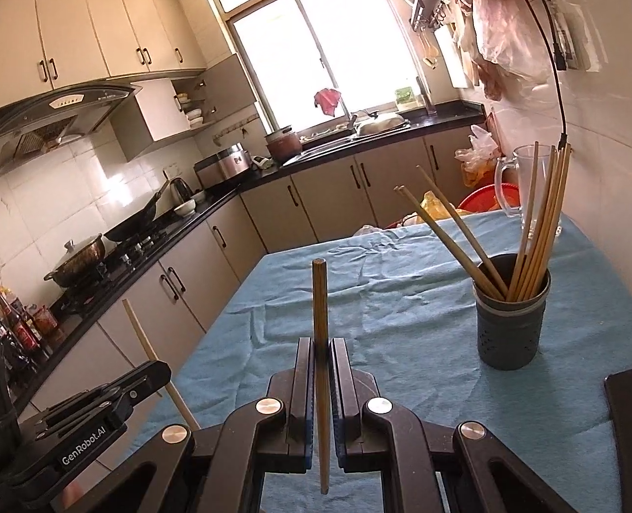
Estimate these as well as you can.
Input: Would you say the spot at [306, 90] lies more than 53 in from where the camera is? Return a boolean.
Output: true
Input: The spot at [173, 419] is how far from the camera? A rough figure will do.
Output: 0.36 m
